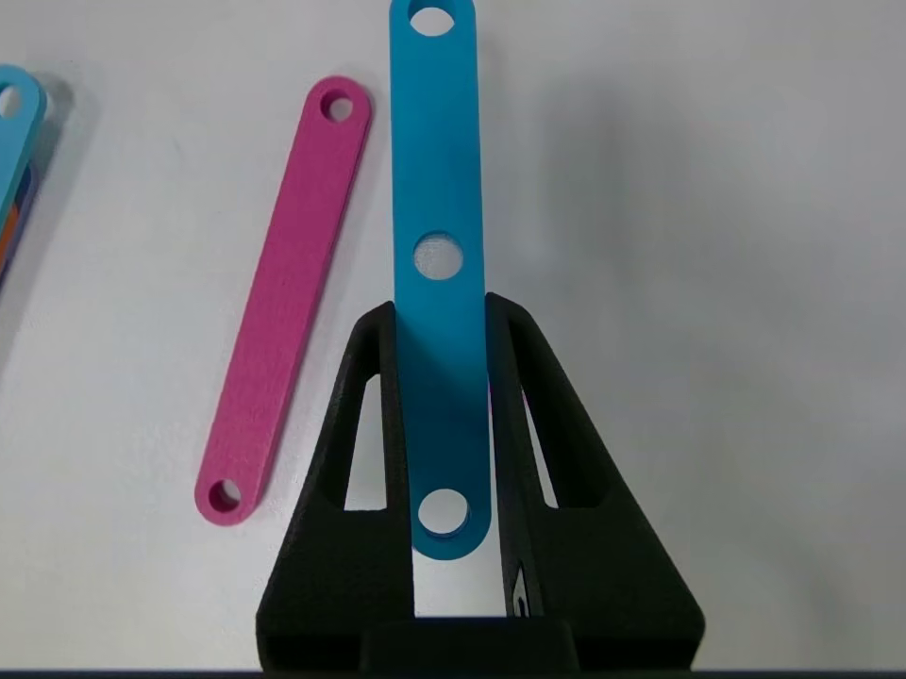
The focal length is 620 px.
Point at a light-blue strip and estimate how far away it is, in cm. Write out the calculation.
Pixel: (439, 189)
Opposite edges: (395, 281), (484, 278)
Size in the image = √((484 − 395)² + (281 − 278)²) = 89 px
Actual size ≈ 1.8 cm
Distance from the camera = focal length × actual size ÷ size in the image = 620 × 1.8 ÷ 89 = 12.5 cm
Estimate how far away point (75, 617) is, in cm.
17.8
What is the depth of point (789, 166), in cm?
16.6
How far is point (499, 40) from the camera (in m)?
0.173
